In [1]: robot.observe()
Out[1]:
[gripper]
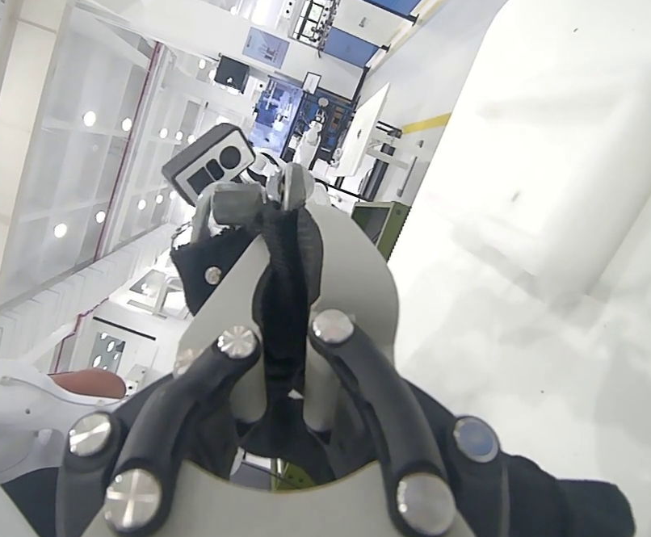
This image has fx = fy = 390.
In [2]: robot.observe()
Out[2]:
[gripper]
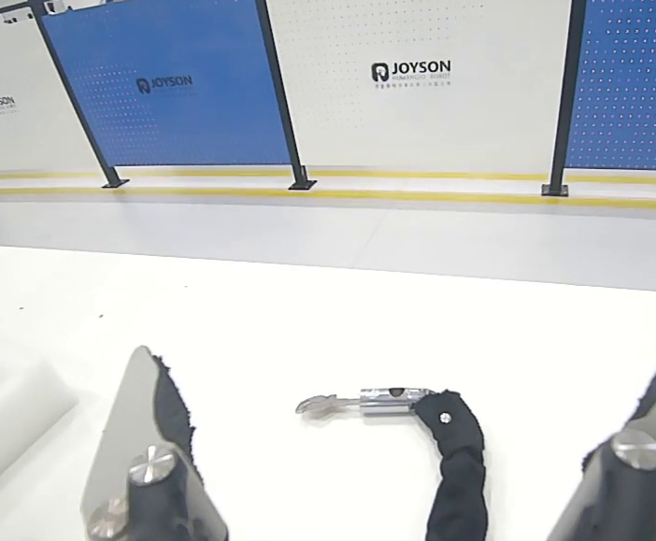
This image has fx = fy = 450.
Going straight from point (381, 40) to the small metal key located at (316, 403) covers 2.36 m.
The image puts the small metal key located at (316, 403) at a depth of 0.33 m.
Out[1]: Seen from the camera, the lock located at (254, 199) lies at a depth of 0.12 m.
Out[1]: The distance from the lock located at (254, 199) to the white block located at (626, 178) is 0.28 m.
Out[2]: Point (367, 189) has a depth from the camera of 2.70 m.
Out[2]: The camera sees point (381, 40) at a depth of 2.32 m.
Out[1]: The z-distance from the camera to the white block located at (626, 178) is 0.27 m.
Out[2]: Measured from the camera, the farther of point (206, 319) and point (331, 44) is point (331, 44).
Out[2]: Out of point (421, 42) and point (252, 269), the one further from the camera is point (421, 42).
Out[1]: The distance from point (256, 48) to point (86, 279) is 4.22 m.
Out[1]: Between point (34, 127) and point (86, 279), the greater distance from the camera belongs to point (86, 279).
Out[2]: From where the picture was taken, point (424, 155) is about 2.54 m away.
